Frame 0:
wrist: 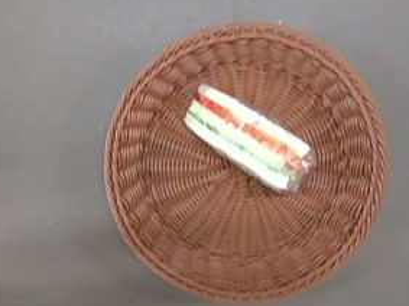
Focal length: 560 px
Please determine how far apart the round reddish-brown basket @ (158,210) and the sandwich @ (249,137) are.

16 cm

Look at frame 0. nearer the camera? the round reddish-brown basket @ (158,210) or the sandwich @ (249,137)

the sandwich

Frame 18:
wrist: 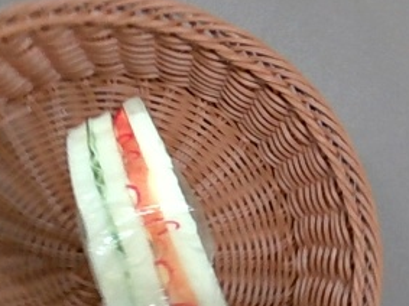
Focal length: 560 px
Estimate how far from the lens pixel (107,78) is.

33 cm

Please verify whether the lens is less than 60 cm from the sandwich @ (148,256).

yep

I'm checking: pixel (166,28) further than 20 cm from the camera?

yep

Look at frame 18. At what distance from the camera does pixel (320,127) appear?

29 cm

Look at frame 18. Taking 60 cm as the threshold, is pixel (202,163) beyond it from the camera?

nope

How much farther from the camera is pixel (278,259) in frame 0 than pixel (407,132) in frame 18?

27 cm

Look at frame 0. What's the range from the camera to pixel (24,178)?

64 cm

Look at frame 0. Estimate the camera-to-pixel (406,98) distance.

63 cm

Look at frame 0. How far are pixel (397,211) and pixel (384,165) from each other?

9 cm

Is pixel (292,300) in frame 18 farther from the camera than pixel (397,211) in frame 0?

nope

